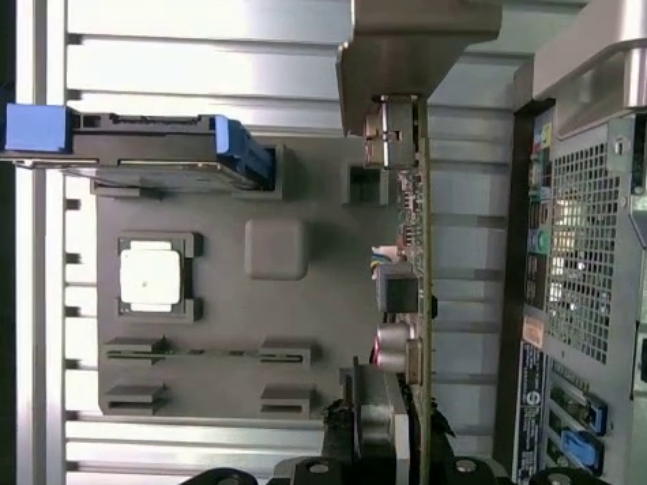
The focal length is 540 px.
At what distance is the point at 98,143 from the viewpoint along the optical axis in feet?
0.807

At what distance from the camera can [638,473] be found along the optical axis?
22.3cm

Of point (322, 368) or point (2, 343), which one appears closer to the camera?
point (322, 368)

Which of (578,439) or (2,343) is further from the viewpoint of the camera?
(2,343)

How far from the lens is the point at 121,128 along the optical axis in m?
0.245

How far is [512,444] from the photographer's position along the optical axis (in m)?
0.377

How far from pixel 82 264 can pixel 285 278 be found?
0.223 metres

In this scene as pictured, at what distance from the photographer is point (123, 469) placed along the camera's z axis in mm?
411

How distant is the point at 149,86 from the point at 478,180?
250 mm

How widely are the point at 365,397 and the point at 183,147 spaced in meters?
0.157

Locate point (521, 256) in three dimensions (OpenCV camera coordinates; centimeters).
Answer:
(14.0, 1.0, 37.1)

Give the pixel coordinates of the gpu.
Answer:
[412,284]

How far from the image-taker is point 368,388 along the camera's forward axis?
132 millimetres

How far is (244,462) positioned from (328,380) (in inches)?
3.60

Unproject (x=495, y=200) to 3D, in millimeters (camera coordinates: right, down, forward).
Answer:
(126, -31, 388)

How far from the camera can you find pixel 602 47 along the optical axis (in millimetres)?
237

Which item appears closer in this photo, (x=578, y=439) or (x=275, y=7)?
(x=578, y=439)

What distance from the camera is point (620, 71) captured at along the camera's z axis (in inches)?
9.49
